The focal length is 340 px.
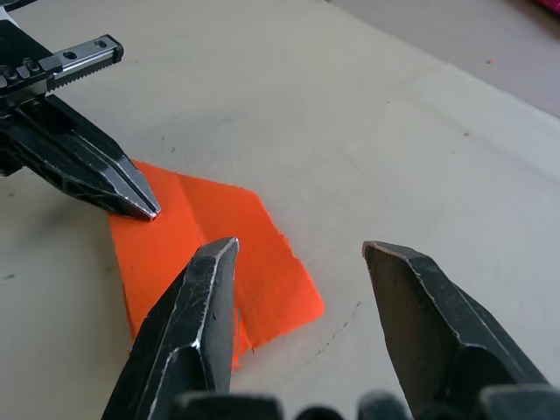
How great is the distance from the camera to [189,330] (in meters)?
0.062

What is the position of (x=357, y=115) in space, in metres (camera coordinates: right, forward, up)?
(0.053, 0.233, 0.063)

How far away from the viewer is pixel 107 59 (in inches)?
7.00

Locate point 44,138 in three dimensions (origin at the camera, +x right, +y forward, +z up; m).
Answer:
(-0.108, 0.155, 0.032)

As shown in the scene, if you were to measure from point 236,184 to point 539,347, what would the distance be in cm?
16.5

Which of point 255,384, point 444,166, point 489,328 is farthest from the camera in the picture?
point 444,166

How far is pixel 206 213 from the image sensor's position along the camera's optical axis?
176 millimetres

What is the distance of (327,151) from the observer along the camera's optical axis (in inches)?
8.49

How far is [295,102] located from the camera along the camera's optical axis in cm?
24.3

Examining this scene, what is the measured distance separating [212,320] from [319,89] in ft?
0.713

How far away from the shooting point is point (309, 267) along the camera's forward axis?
169 millimetres

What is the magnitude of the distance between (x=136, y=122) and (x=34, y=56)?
83 millimetres

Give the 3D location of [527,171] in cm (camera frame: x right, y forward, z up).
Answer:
(14.6, 19.8, 2.2)

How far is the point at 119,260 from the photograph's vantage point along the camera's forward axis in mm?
157

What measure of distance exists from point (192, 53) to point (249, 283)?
21.8 centimetres

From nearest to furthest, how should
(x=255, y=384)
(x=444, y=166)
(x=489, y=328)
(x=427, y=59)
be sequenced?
(x=489, y=328) < (x=255, y=384) < (x=444, y=166) < (x=427, y=59)

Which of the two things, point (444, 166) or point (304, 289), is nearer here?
point (304, 289)

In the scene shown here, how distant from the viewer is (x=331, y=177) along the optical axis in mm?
204

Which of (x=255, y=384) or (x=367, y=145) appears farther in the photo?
(x=367, y=145)

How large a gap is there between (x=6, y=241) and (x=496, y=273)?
257 mm

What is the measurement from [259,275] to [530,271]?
0.130 m

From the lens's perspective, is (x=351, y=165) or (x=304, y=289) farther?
(x=351, y=165)

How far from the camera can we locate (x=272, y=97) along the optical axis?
247 millimetres
